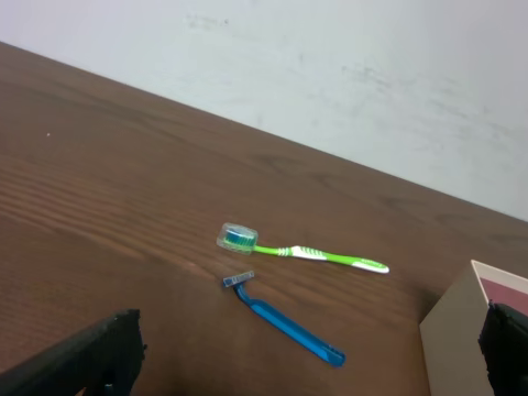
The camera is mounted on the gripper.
(1) Gripper needs to go left or right to reach the green toothbrush?
Solution: Left.
(2) Gripper needs to go left or right to reach the blue razor?
Solution: Right.
(3) How far should the end effector advance along its axis to be level with the green toothbrush?
Solution: 220 mm.
